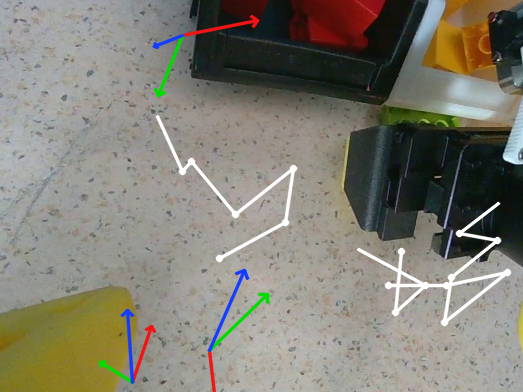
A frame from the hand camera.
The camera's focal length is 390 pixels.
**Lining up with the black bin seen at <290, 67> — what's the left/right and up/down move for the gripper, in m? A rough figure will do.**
left 0.02 m / up 0.02 m

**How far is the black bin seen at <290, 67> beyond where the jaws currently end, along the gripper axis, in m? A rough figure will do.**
0.15 m

